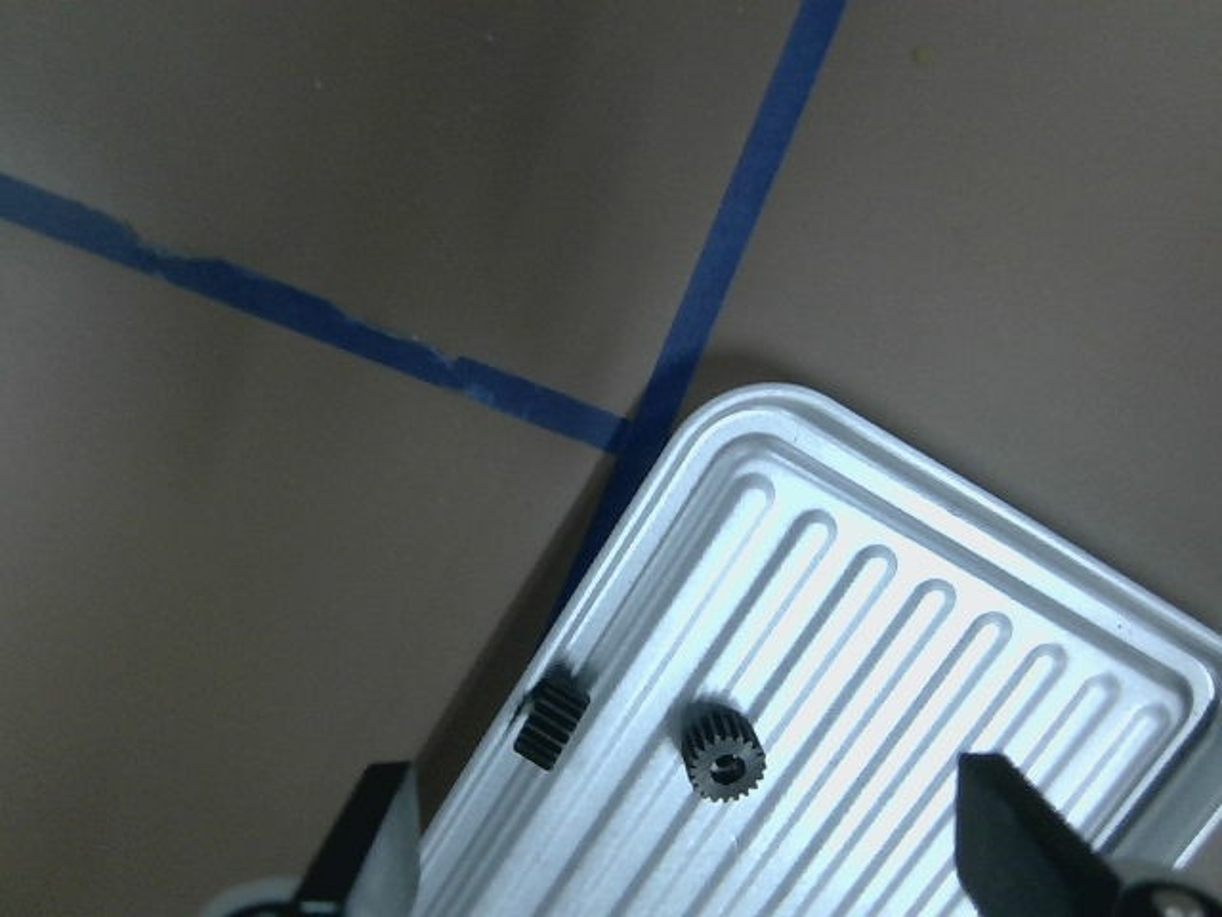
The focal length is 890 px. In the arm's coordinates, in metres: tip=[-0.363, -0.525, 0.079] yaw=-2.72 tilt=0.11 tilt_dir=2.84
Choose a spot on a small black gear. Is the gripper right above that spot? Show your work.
Small black gear: pixel (722, 753)
Where the gripper would land: (633, 617)
Offset right in the image ≈ 0.023 m
Offset up in the image ≈ -0.035 m
Image right, in the arm's axes = (cos(yaw), sin(yaw)) = (cos(-2.72), sin(-2.72)) = (-0.912, -0.409)
Image up, in the arm's axes = (-sin(yaw), cos(yaw)) = (0.409, -0.912)
Move = offset right * image right + offset up * image up = 0.023 * (-0.912, -0.409) + (-0.035) * (0.409, -0.912) = (-0.035, 0.023) m
New position = tip + move = (-0.363, -0.525) + (-0.035, 0.023) = (-0.398, -0.502) m
Length of the move = sqrt((-0.035)^2 + 0.023^2) = 0.042 m
Lined up (within 0.02 m)? 0.042 >= 0.02, so no
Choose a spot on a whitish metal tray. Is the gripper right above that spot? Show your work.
Whitish metal tray: pixel (804, 574)
Where the gripper would land: (633, 617)
Offset right in the image ≈ 0.047 m
Offset up in the image ≈ 0.010 m
Image right, in the arm's axes = (cos(yaw), sin(yaw)) = (cos(-2.72), sin(-2.72)) = (-0.912, -0.409)
Image up, in the arm's axes = (-sin(yaw), cos(yaw)) = (0.409, -0.912)
Move = offset right * image right + offset up * image up = 0.047 * (-0.912, -0.409) + 0.010 * (0.409, -0.912) = (-0.039, -0.028) m
New position = tip + move = (-0.363, -0.525) + (-0.039, -0.028) = (-0.402, -0.553) m
Length of the move = sqrt((-0.039)^2 + (-0.028)^2) = 0.048 m
Lined up (within 0.02 m)? 0.048 >= 0.02, so no
